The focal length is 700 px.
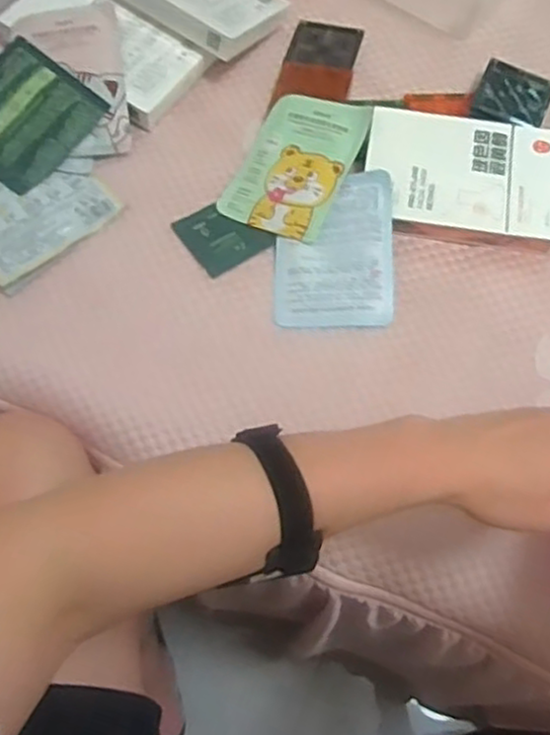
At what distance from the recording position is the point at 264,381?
60.7cm

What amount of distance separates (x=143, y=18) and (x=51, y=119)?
0.501 feet

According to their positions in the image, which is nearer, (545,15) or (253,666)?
(545,15)

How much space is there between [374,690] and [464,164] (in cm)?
131.7

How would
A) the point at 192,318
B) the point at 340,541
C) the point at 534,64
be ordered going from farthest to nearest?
the point at 534,64
the point at 192,318
the point at 340,541

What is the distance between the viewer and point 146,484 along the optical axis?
0.346 metres

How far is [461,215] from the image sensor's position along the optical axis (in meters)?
0.664

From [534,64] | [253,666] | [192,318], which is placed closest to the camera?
[192,318]

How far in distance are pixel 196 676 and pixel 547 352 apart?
2.881ft

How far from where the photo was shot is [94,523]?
0.329m

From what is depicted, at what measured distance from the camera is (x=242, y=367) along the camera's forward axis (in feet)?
2.003

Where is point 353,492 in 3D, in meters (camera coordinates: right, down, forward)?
(0.045, 0.072, 0.394)

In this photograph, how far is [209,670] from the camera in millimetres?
1260

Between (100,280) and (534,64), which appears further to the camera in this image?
(534,64)

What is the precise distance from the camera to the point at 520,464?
418 millimetres

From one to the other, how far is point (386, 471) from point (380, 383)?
0.217 m

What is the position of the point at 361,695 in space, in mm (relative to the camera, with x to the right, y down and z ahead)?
(200, 753, 1544)

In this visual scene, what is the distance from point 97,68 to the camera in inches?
28.08

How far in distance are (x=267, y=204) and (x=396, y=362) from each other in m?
0.200

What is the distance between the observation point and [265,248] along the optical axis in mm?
669

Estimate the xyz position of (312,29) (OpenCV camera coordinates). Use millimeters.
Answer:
(42, -372, 799)

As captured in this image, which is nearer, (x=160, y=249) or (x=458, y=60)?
(x=160, y=249)

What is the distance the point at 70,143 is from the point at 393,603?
522mm
